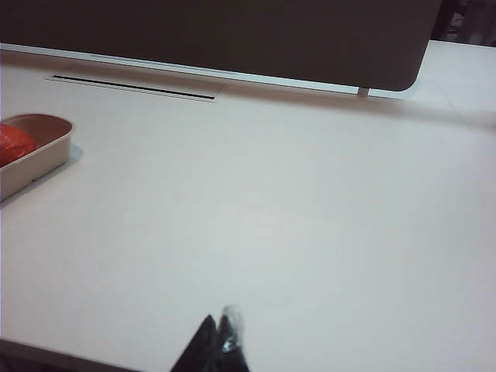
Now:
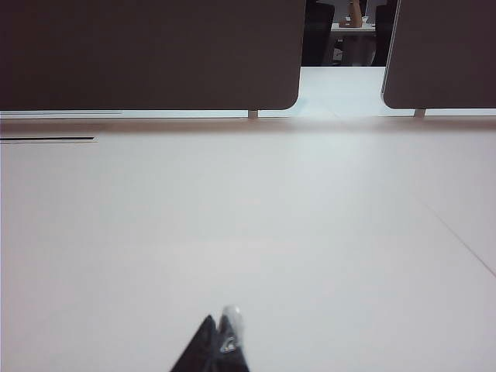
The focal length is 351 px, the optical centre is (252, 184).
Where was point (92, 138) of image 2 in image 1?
[212, 98]
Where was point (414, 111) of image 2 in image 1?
out of view
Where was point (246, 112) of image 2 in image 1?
[356, 89]
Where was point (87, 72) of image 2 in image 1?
[216, 33]
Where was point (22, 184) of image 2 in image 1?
[159, 133]
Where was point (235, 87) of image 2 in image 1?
[352, 63]
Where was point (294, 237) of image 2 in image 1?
[393, 230]
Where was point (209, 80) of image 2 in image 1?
[327, 52]
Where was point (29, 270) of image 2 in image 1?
[170, 211]
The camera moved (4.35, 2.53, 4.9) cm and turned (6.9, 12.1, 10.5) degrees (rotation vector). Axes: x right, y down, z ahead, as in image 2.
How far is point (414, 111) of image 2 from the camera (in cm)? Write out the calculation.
Match in image 1: out of view, so can't triangulate
Depth ≈ 91.5 cm
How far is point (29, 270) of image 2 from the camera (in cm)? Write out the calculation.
Match in image 1: (170, 211)
Lens distortion: small
With the camera's turn undone = (170, 211) rotated by (-6.9, -12.1, -10.5) degrees = (95, 281)
Disparity in x = 95 - 29 = 66 px
Pixels from centre = 95 - 252 = -157 px
Depth = (focal length · move right - pixels from centre · move ahead) / disparity = (351 · 4.35 - (-157) · 4.9) / 66 = (1526.85 - (-769.3)) / 66 = 2296.15 / 66 = 34.8 cm
